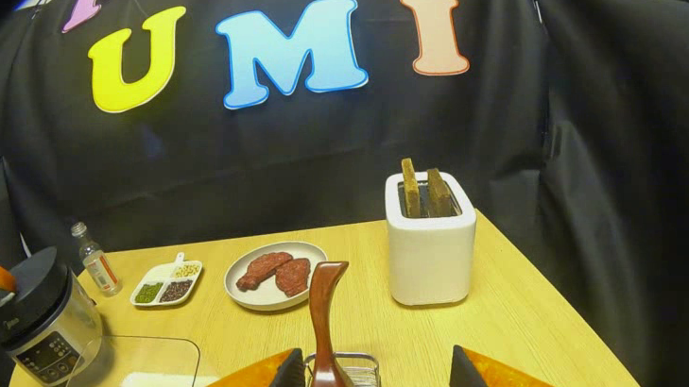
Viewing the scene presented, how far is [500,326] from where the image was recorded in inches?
13.33

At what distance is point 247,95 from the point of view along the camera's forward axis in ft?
2.243

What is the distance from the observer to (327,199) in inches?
30.26

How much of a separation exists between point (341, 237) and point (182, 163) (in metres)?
0.466

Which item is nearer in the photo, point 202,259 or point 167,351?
point 167,351

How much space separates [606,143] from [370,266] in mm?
684

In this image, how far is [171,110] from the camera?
66.7 centimetres

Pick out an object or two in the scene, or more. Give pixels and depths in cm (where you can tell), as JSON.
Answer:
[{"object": "rice cooker", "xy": [43, 322]}, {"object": "bottle", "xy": [96, 259]}, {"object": "plate", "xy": [275, 275], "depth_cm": 54.4}, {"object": "clear bowl", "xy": [133, 374]}, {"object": "toaster", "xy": [429, 246], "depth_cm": 37.0}, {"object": "wooden spoon", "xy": [327, 336], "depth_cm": 24.3}]

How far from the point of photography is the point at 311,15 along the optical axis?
645 millimetres

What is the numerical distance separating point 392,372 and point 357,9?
876 mm

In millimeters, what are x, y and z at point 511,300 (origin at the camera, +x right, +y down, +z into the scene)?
(255, 181, 383)

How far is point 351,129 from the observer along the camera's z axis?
737 mm

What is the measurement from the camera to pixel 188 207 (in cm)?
73.4

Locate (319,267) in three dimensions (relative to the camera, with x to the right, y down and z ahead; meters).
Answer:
(-0.024, 0.078, 0.274)

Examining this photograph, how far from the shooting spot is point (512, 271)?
1.476ft

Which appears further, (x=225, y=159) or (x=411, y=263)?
(x=225, y=159)

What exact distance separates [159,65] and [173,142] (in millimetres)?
248

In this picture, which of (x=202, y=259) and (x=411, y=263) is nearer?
(x=411, y=263)
